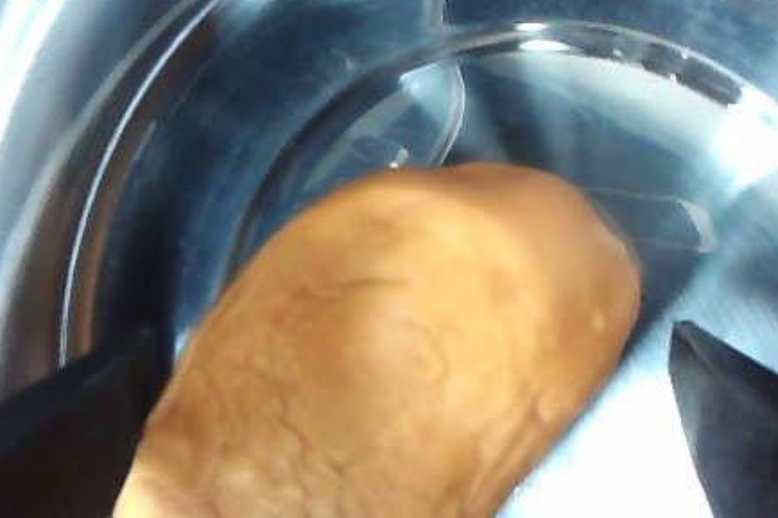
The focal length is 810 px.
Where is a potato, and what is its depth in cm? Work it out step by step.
Location: (427, 325)
Endpoints: (232, 286), (501, 503)
Span in pixels = √((501 - 232)² + (503 - 286)²) = 346 px
True span ≈ 4.5 cm
Depth = focal length × true span / span in pixels = 810 × 4.5 / 346 = 10.5 cm
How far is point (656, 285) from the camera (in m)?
0.154
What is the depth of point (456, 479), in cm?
9.6
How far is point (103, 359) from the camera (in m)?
0.111
